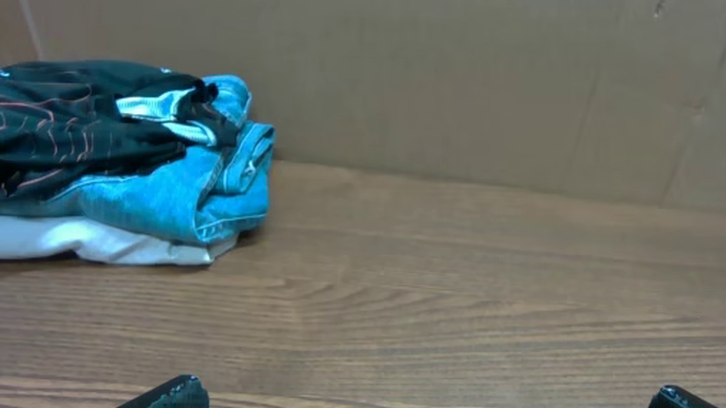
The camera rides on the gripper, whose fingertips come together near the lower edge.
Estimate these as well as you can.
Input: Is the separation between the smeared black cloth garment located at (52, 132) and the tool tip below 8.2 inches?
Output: No
